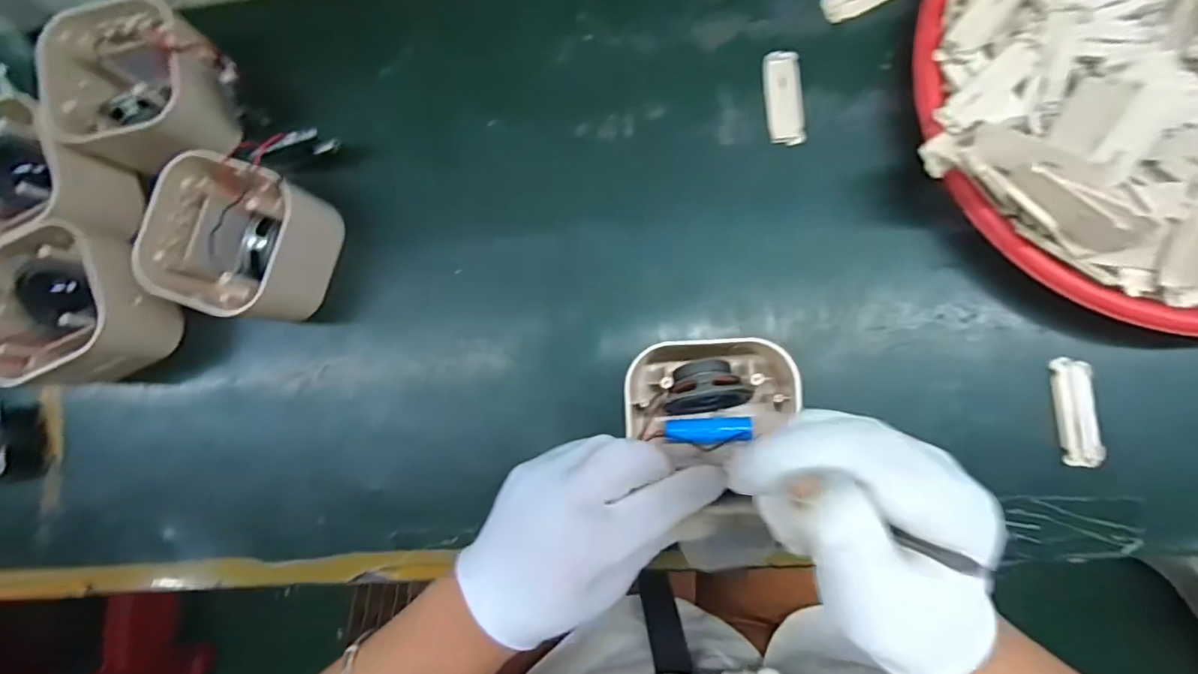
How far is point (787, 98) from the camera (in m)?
0.35
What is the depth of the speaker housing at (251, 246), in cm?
35.9
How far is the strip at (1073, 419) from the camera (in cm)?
32.1
